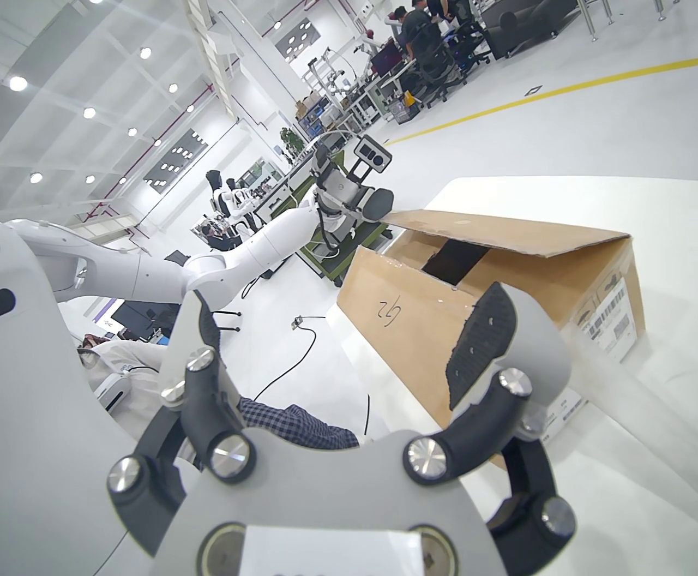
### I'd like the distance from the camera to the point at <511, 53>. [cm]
322 centimetres or so.

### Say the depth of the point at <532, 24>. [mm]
The point at <532, 24> sits about 2710 millimetres away.

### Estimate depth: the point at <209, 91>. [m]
Estimated at 5.72 metres.

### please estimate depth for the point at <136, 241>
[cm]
Depth: 561 centimetres.

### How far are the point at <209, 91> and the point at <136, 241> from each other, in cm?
Straight line: 379 centimetres.

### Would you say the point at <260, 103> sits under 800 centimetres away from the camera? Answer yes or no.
yes

